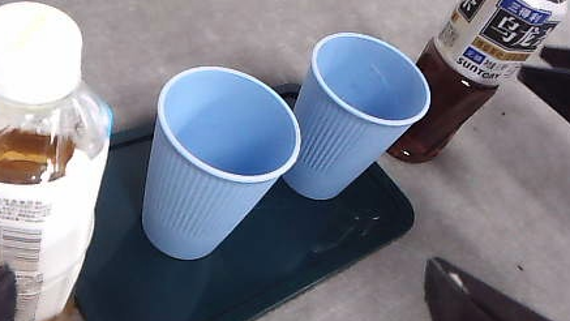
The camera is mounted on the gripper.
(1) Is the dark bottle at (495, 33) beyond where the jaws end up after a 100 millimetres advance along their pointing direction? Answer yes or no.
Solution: Yes.
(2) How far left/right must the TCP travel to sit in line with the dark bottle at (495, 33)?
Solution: Right 182 millimetres.
